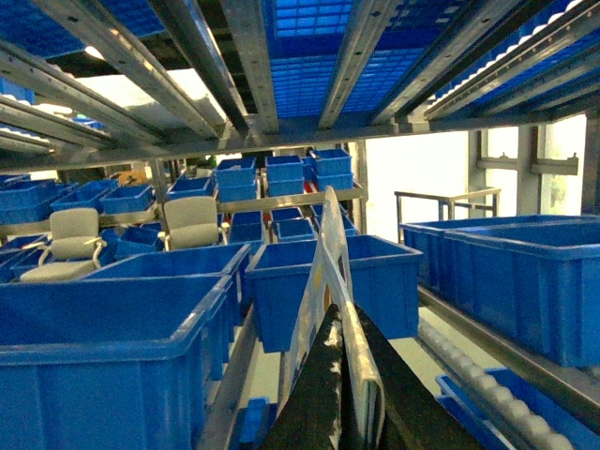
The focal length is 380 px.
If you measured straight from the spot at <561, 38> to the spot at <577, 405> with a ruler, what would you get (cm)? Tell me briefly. Roughly 53.2 centimeters in a straight line.
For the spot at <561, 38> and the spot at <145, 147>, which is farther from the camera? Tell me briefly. The spot at <145, 147> lies farther out.
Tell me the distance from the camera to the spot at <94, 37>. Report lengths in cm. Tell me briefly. Maybe 43.1 centimeters.
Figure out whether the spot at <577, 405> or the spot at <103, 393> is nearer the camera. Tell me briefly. the spot at <103, 393>
